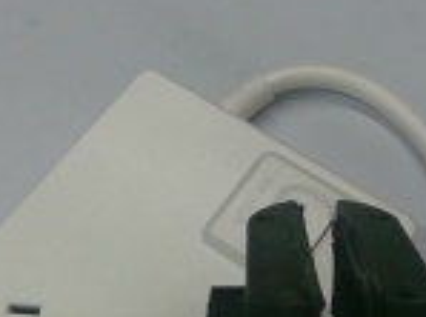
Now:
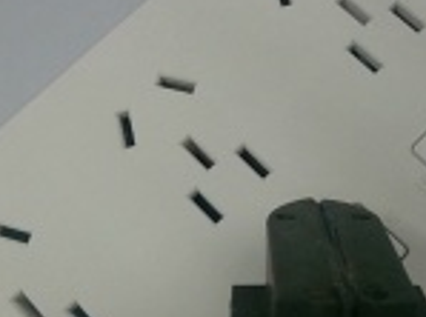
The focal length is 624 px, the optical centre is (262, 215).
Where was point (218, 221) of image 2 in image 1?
out of view
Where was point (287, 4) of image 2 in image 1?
out of view
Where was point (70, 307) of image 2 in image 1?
out of view
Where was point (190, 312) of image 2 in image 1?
out of view
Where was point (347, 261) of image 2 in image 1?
on the gripper
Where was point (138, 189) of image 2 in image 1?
out of view
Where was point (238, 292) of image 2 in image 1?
on the gripper
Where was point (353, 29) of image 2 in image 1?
out of view
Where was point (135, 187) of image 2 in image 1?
out of view
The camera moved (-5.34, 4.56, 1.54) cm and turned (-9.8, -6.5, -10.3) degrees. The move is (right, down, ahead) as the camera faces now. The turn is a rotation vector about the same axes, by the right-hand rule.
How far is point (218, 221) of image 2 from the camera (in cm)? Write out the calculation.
In image 1: out of view, so can't triangulate
Depth ≈ 12.1 cm
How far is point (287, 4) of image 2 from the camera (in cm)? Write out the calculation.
In image 1: out of view, so can't triangulate
Depth ≈ 13.3 cm
